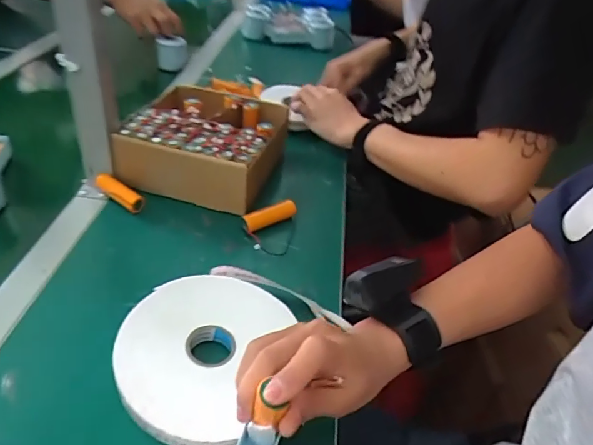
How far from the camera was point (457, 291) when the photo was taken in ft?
1.38

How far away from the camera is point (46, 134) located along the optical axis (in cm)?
117.5

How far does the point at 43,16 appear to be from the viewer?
3.815 ft

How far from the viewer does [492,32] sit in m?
0.59

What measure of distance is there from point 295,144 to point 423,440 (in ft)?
1.50

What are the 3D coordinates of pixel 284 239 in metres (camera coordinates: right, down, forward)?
(-0.015, 0.021, 0.577)

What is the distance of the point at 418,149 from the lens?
608 mm

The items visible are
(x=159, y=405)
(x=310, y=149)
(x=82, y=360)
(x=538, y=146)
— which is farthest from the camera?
(x=310, y=149)

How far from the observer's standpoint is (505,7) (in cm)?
57.2

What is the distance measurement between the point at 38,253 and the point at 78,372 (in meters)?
0.17

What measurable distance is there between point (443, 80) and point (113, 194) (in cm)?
48.2

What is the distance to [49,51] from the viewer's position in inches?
38.14

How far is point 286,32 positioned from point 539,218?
0.90 metres

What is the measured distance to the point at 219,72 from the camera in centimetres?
111.8

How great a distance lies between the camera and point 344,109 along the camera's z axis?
71.8cm

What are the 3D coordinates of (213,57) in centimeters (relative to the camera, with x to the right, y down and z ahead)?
(-20.6, -40.7, 114.7)

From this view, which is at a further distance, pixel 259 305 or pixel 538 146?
pixel 538 146

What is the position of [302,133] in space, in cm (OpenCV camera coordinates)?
(0.9, -14.4, 76.2)

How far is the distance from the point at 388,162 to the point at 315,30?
0.67m

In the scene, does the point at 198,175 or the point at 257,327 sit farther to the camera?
the point at 198,175

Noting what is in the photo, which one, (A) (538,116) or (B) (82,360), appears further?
(A) (538,116)

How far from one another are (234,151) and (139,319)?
237 millimetres

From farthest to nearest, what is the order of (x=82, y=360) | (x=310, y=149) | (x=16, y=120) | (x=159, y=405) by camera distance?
(x=16, y=120)
(x=310, y=149)
(x=82, y=360)
(x=159, y=405)
